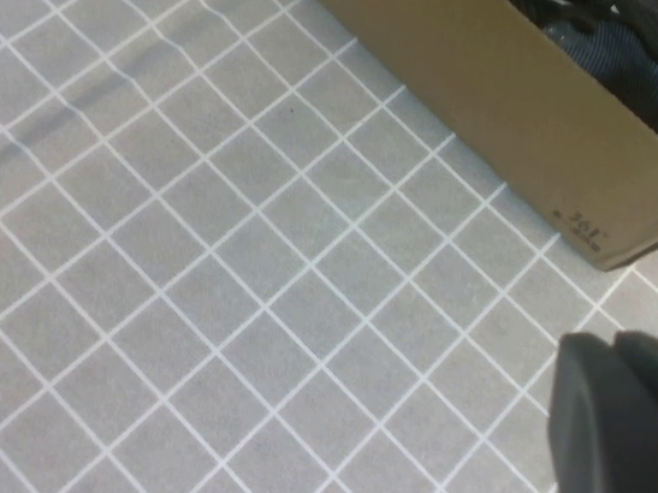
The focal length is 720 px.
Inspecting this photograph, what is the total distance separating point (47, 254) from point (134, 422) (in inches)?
4.36

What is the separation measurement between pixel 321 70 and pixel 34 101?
0.186 m

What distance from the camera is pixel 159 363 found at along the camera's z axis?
16.20 inches

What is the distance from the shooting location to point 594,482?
0.173 ft

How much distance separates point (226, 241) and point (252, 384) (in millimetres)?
89

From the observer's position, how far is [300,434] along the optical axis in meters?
0.410

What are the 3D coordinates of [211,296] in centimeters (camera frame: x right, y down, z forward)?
(-7.0, 3.0, 43.0)

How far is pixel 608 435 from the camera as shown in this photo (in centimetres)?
7.1

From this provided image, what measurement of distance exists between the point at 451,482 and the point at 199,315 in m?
0.174

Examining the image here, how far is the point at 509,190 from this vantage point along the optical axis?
48.9 centimetres

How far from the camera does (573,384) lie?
0.103 meters

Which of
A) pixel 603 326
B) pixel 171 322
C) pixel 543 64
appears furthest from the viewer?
pixel 603 326

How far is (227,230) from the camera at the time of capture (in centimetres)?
44.6

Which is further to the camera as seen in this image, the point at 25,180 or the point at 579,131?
the point at 25,180

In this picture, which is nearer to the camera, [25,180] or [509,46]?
[509,46]

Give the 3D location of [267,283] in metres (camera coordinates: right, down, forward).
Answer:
(-0.037, 0.022, 0.438)

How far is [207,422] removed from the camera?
40.5cm

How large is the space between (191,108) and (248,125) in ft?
0.124

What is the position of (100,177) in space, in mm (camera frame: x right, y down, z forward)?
(-140, -42, 444)

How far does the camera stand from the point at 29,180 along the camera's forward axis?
1.430ft

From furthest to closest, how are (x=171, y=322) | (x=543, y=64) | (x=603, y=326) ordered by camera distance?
(x=603, y=326) > (x=171, y=322) > (x=543, y=64)

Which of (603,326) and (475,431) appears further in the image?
(603,326)

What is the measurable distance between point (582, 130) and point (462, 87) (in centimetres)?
8.7
